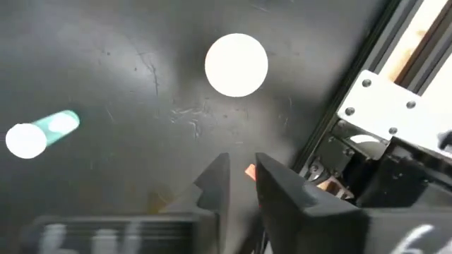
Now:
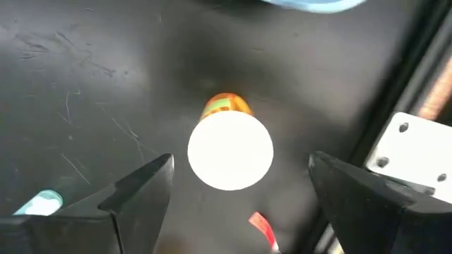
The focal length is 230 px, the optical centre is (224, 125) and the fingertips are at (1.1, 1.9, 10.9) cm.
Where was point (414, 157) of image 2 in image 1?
[373, 109]
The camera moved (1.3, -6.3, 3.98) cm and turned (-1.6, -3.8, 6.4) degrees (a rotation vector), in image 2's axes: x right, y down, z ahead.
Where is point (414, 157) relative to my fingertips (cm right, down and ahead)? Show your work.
In image 1: (373, 109)
Lens distortion: small
With the camera's turn undone = (373, 109) rotated by (1.6, 3.8, -6.4) degrees = (393, 83)
Shift in y = 83 - 157 = -74 px
Pixels from centre = 83 - 125 = -42 px
Depth = (focal length * move down - pixels from centre * move ahead) / shift = (230 * (-6.3) - (-42) * 3.98) / (-74) = (-1449 - (-167.16)) / (-74) = -1281.84 / (-74) = 17.3 cm
Right of the camera ~ 14.6 cm
Down from the camera ~ 2.5 cm
Offset = (right, down, depth) - fingertips = (14.6, 2.5, 17.3) - (1.1, 1.9, 10.9) = (13.5, 0.6, 6.4) cm
Between the fingers? no
